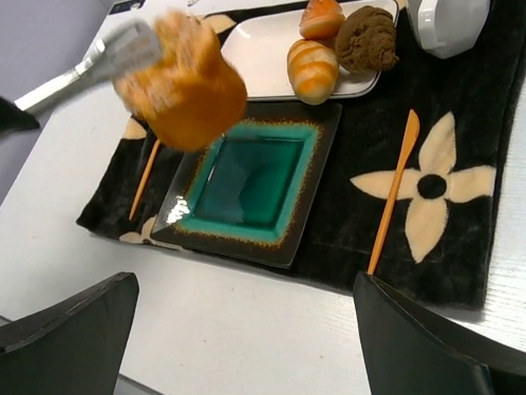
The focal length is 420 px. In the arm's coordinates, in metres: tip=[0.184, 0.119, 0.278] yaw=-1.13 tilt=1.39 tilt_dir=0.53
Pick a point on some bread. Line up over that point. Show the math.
Bread: pixel (190, 95)
Going straight down, the gripper lands at: (390, 383)
Error right in the image ≈ -0.112 m
Error up in the image ≈ 0.232 m
Image right, in the arm's axes = (cos(yaw), sin(yaw)) = (cos(-1.13), sin(-1.13)) = (0.427, -0.904)
Image up, in the arm's axes = (-sin(yaw), cos(yaw)) = (0.904, 0.427)
Move = error right × image right + error up × image up = -0.112 × (0.427, -0.904) + 0.232 × (0.904, 0.427) = (0.162, 0.200) m
Target = tip + move = (0.184, 0.119) + (0.162, 0.200) = (0.346, 0.319) m
Distance to move = √(0.162² + 0.200²) = 0.257 m
Lined up before the move (within 0.02 m)? 0.257 ≥ 0.02, so no
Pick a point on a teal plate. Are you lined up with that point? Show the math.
Teal plate: pixel (239, 198)
Going straight down, the gripper lands at: (390, 383)
Error right in the image ≈ -0.148 m
Error up in the image ≈ 0.223 m
Image right, in the arm's axes = (cos(yaw), sin(yaw)) = (cos(-1.13), sin(-1.13)) = (0.427, -0.904)
Image up, in the arm's axes = (-sin(yaw), cos(yaw)) = (0.904, 0.427)
Move = error right × image right + error up × image up = -0.148 × (0.427, -0.904) + 0.223 × (0.904, 0.427) = (0.138, 0.229) m
Target = tip + move = (0.184, 0.119) + (0.138, 0.229) = (0.322, 0.348) m
Distance to move = √(0.138² + 0.229²) = 0.267 m
Lined up (within 0.02 m)? 0.267 ≥ 0.02, so no
